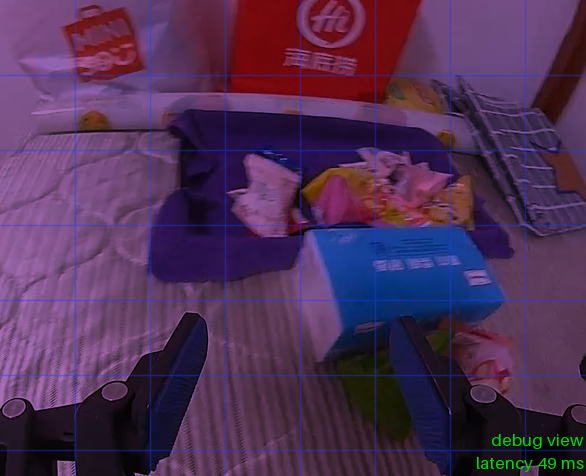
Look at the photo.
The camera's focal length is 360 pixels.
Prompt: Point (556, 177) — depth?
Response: Its depth is about 50.9 centimetres.

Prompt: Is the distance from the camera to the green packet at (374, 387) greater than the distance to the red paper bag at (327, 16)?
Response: Nope.

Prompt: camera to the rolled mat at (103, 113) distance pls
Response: I'd say 36.7 centimetres.

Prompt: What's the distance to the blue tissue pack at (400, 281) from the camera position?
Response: The blue tissue pack at (400, 281) sits about 24.6 centimetres away.

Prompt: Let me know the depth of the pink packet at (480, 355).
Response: Roughly 22.2 centimetres.

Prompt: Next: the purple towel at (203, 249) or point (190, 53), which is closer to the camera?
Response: The purple towel at (203, 249), it seems.

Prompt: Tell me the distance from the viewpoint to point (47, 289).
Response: Roughly 24.5 centimetres.

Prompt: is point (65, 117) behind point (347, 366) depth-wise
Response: Yep.

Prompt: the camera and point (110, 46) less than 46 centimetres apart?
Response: Yep.

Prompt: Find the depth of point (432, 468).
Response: Looks like 20.8 centimetres.

